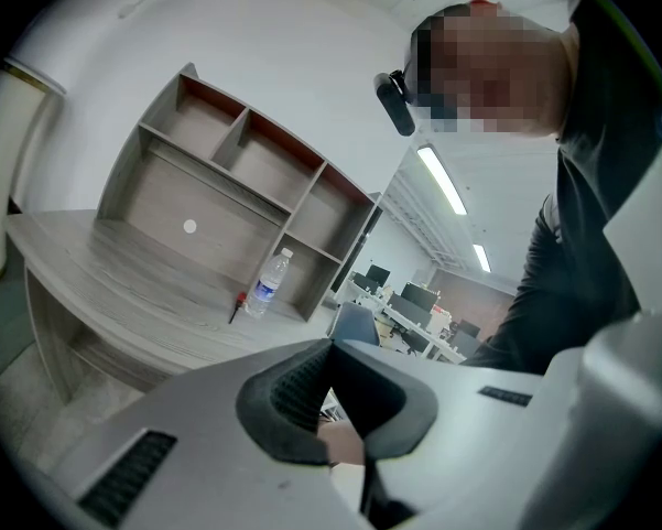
1. From the camera, how far is the surface at (381, 125), in millimeters?
The depth is 636 mm.
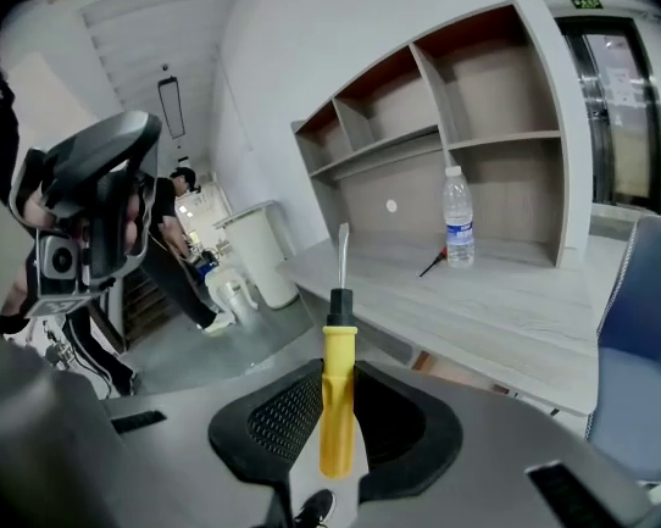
2. From the camera, how far is the yellow-handled screwdriver at (335, 387), in millimeters?
The depth is 96 mm.
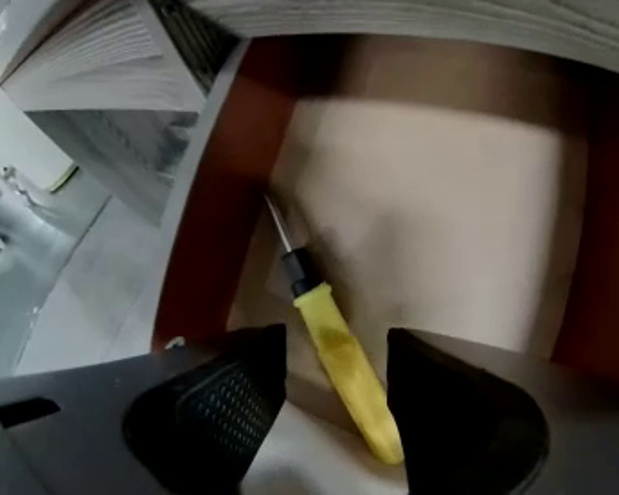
3. From the camera, how far is the open drawer at (204, 204), in millimeters?
The depth is 131 mm.
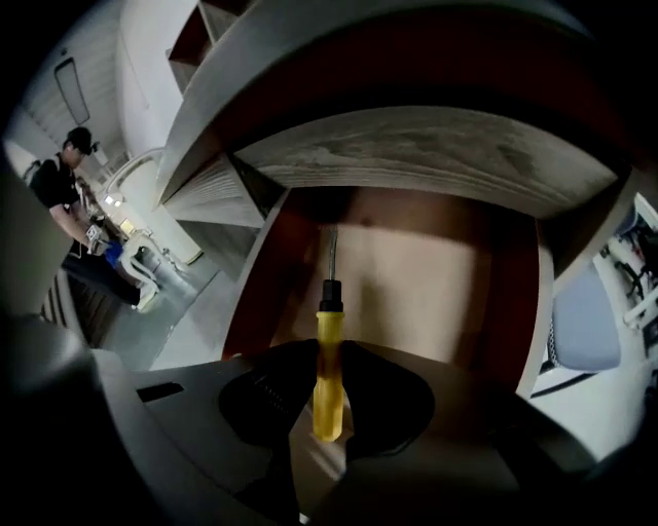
4. From the camera, how far is the screwdriver at (327, 371), in millimeters?
The depth is 97 mm.
